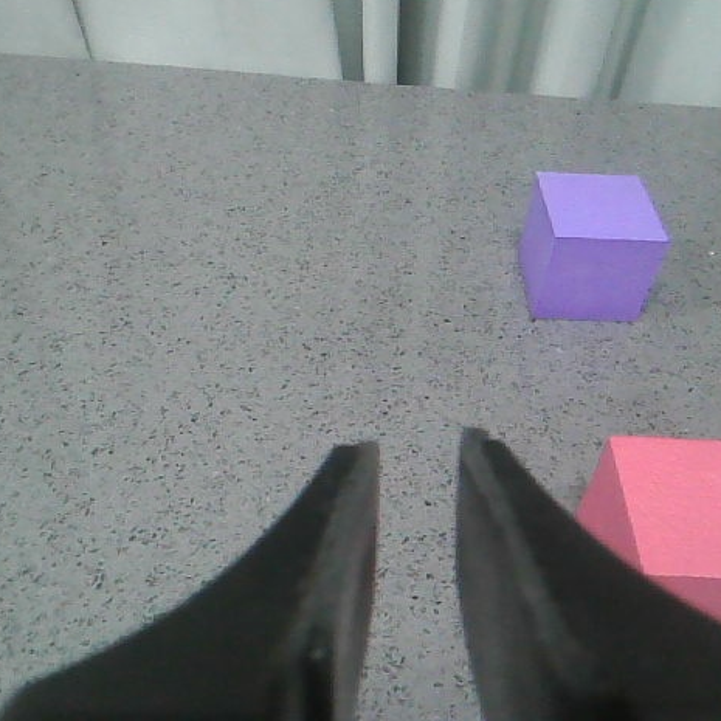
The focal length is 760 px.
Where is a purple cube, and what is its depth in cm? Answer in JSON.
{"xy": [594, 241], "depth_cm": 39.6}
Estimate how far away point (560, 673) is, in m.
0.065
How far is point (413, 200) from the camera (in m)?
0.507
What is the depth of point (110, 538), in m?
0.315
